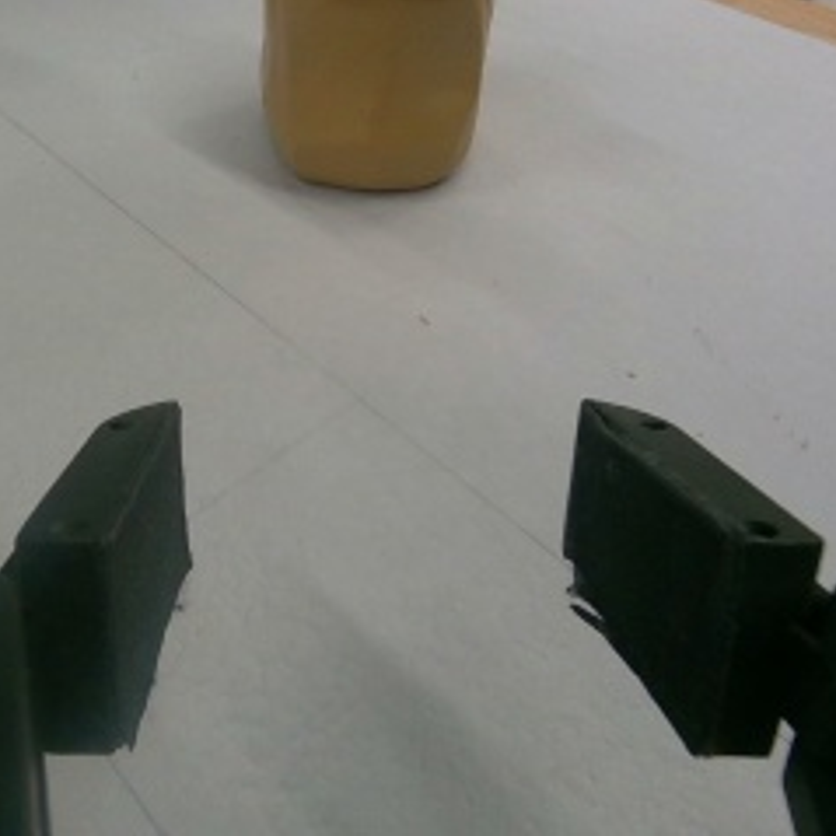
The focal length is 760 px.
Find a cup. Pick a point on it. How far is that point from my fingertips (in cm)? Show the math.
Where the fingertips would meet: at (370, 460), depth ≈ 11.2 cm
Cup: at (376, 89), depth ≈ 22.0 cm
Forward = object depth − fingertip depth = 22.0 − 11.2 = 10.8 cm
Right of the fingertips ≈ 1.0 cm
Down from the fingertips ≈ -10.1 cm
Straight-line distance = √(forward² + right² + down²) = √(10.8² + 1.0² + (-10.1)²) = 14.8 cm
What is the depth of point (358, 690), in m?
0.143
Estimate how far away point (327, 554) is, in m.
0.162
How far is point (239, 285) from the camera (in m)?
0.217
